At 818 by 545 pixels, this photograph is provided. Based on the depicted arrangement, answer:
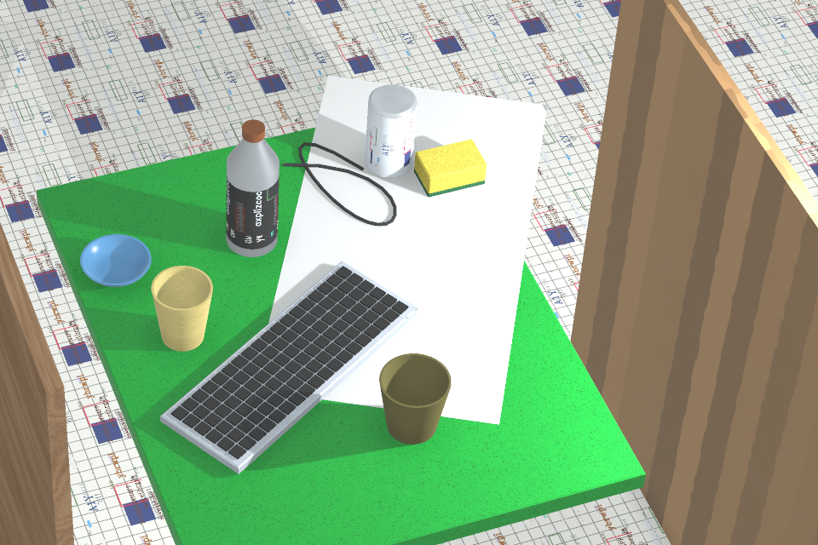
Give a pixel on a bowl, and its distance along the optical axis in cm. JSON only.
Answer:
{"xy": [115, 260], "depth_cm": 344.3}

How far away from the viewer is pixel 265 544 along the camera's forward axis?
10.293ft

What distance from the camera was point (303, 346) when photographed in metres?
3.338

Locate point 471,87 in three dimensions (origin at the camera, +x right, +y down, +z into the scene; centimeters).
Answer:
(11.4, -33.7, 472.1)

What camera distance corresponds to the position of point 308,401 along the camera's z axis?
10.755 ft

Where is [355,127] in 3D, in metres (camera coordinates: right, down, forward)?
(-0.075, -0.204, 3.649)

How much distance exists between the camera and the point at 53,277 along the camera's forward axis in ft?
14.245

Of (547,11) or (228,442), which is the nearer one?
(228,442)

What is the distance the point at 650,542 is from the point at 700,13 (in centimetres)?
127.1

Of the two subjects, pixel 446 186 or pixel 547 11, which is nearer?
pixel 446 186

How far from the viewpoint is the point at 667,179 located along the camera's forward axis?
370.3cm

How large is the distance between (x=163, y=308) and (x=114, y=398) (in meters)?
0.916

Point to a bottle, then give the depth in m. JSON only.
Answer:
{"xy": [252, 193], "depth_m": 3.379}

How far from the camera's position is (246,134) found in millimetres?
3332

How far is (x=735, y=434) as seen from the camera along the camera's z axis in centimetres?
368.4

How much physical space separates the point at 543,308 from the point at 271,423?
41.9 cm

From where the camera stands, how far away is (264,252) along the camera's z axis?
11.373 feet

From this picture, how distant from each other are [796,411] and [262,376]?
727 millimetres

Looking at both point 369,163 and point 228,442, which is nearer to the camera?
point 228,442
